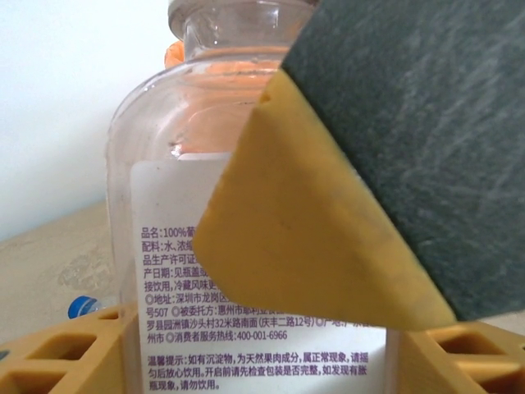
How far is the white printed label from the end of the gripper fingers? 3.2 cm.
